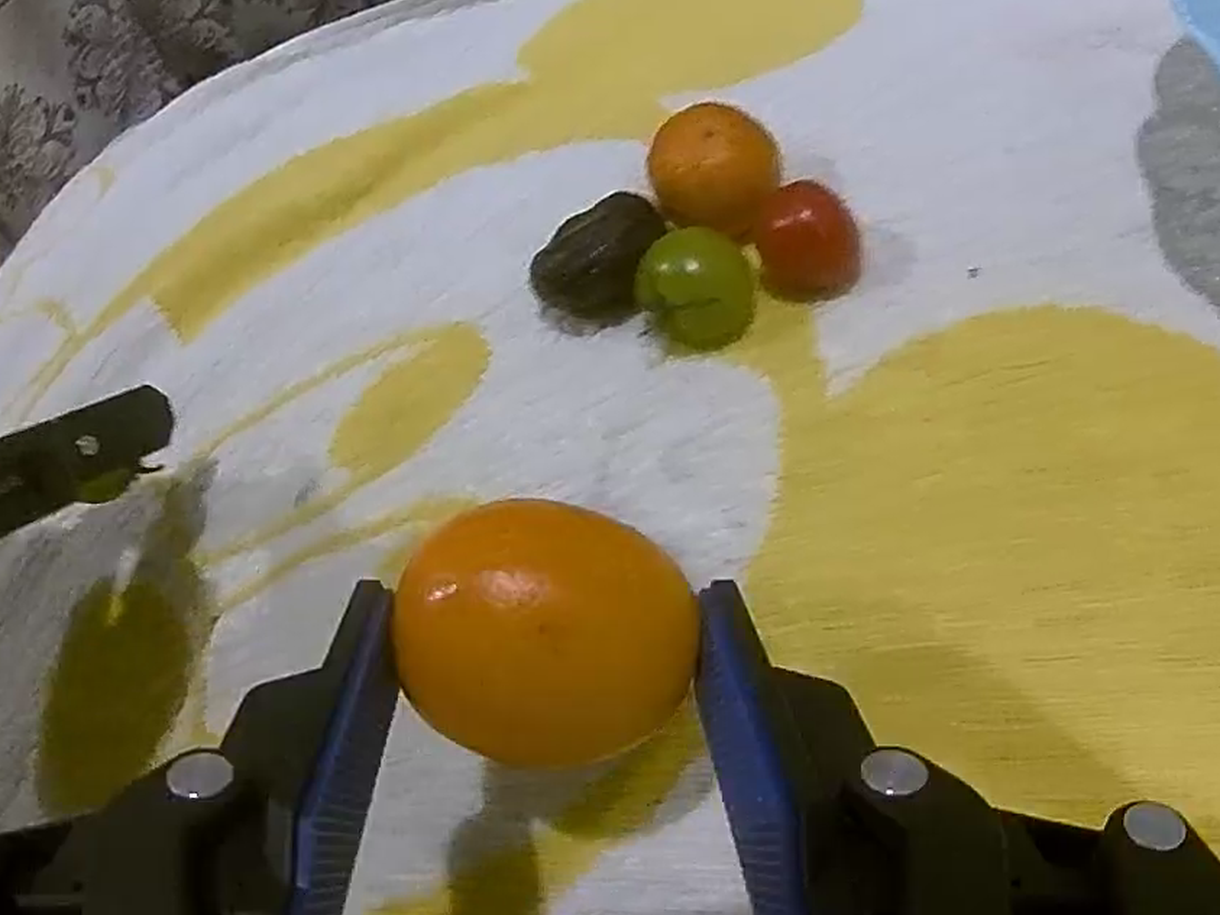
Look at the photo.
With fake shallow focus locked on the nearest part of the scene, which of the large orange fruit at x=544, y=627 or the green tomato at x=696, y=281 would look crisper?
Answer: the large orange fruit
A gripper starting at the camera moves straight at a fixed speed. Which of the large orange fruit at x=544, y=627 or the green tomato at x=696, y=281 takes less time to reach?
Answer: the large orange fruit
